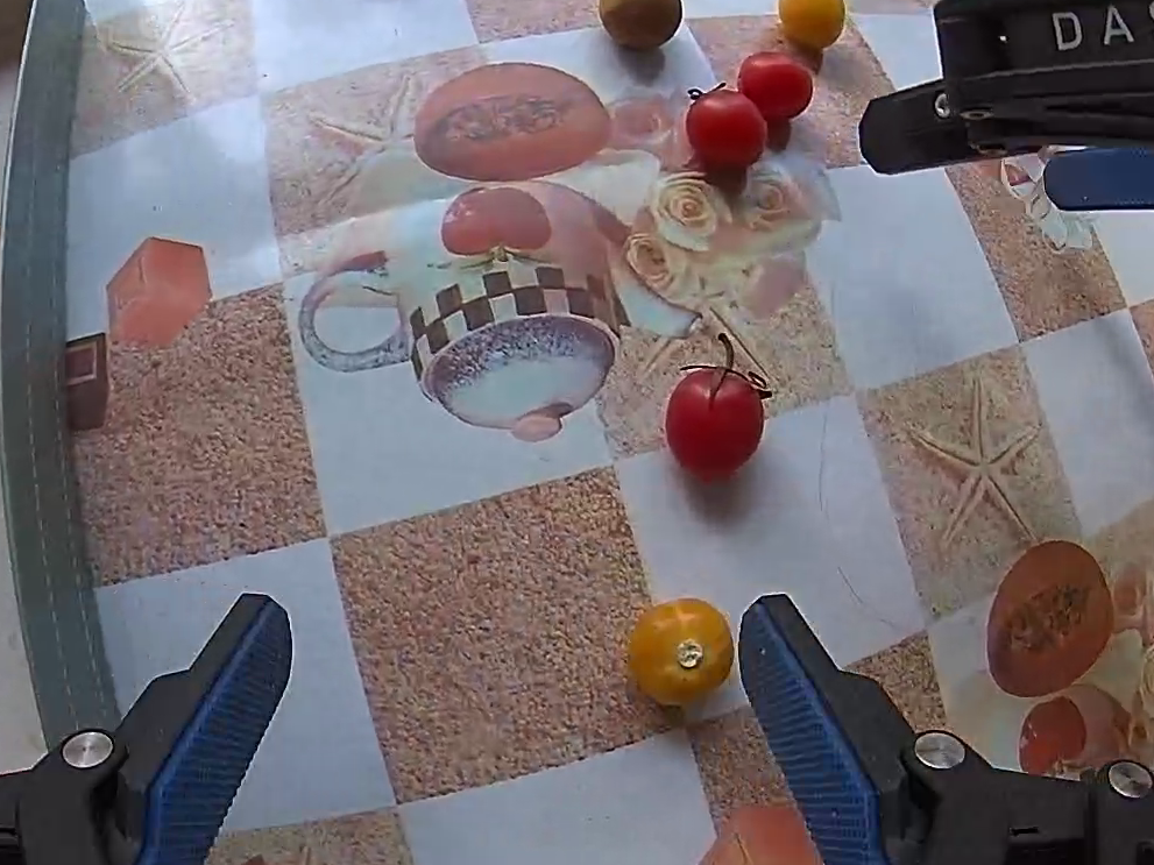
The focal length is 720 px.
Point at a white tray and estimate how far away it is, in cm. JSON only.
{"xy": [39, 270], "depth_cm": 15.0}
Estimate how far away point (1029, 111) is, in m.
0.08
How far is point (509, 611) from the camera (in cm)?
15.1
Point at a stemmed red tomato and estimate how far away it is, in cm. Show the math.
Location: (714, 418)
Endpoints: (714, 367), (714, 481)
Span in the image = 481 - 367 = 114 px
Actual span ≈ 2.4 cm
Depth = focal length × actual span / span in the image = 720 × 2.4 / 114 = 15.2 cm
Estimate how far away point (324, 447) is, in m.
0.16
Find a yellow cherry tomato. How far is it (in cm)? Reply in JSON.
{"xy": [679, 651], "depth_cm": 13.1}
